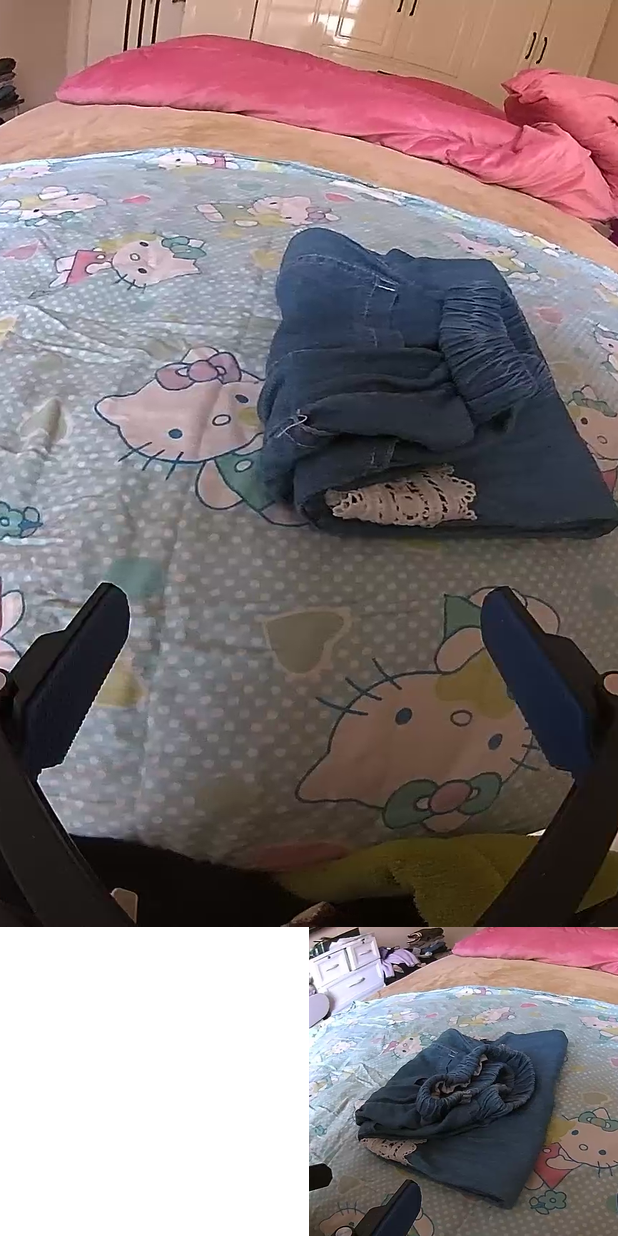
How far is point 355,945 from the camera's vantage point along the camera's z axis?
4.852 ft

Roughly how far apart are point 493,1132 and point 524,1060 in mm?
89

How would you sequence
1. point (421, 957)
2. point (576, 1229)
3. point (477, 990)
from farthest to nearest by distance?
point (421, 957), point (477, 990), point (576, 1229)

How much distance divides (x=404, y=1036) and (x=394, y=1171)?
1.081ft

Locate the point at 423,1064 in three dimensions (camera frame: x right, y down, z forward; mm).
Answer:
(-51, -22, 304)

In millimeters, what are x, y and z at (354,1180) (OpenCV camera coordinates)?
(-123, 99, 230)

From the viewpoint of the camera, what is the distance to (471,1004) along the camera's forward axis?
21.79 inches

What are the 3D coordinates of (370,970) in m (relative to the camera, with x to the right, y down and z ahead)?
(-0.751, -0.857, 1.654)

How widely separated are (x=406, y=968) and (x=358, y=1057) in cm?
159.4

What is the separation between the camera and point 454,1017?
20.03 inches

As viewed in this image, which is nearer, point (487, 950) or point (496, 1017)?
point (496, 1017)

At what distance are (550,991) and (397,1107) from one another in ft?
1.55

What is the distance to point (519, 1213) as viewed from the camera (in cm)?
16.1

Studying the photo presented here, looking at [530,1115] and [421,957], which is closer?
[530,1115]

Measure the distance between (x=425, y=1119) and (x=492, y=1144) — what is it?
0.06 m

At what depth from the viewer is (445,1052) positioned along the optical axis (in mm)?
307

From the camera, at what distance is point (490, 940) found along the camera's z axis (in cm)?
110.5

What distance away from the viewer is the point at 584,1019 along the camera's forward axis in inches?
15.45

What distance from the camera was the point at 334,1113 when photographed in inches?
13.49

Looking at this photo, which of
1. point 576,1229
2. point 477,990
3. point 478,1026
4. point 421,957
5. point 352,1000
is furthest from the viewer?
point 421,957

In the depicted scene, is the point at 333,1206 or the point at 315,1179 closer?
the point at 315,1179

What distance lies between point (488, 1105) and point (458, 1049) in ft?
0.35

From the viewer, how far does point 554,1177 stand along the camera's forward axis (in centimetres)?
17.6
